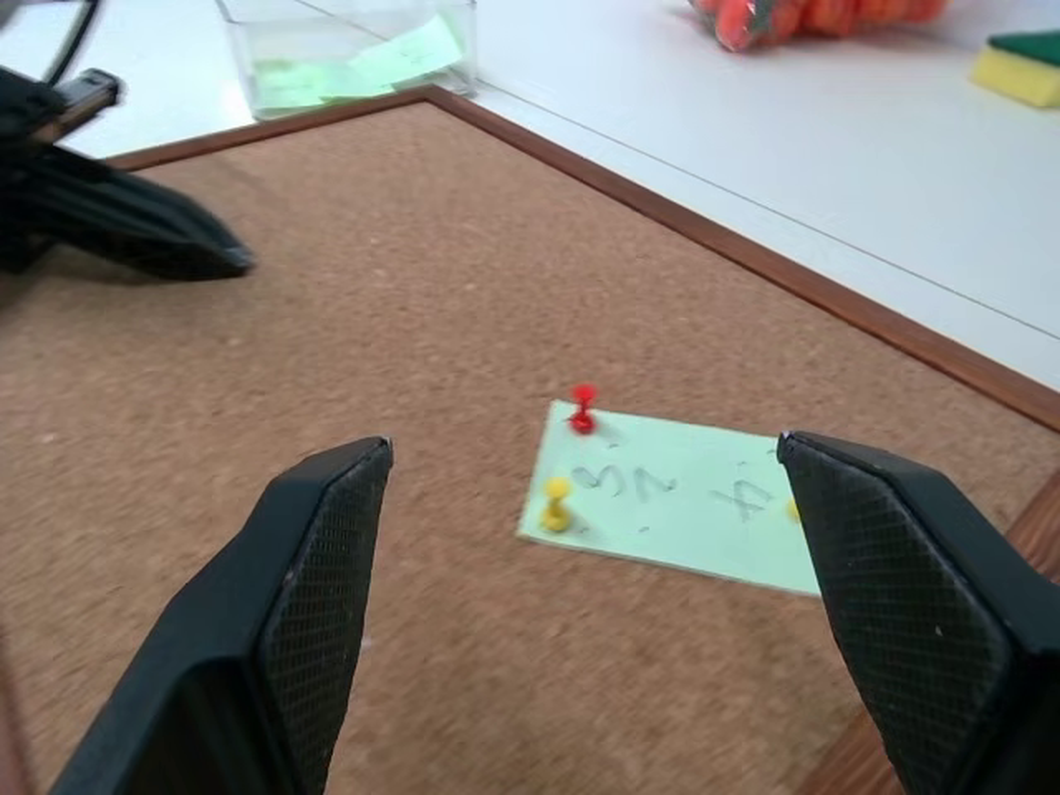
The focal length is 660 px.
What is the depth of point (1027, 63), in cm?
45.2
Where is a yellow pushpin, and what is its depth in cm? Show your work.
Pixel: (557, 487)
Opposite edges: (556, 477), (556, 532)
Apparent size = 532 - 477 = 55 px
Real size ≈ 1.4 cm
Distance from the camera = focal length × real size / apparent size = 660 × 1.4 / 55 = 16.8 cm
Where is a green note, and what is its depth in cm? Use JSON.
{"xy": [668, 492], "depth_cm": 17.2}
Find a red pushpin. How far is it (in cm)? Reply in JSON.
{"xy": [583, 423], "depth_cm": 18.7}
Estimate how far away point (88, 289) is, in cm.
23.3
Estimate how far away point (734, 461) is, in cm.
18.1
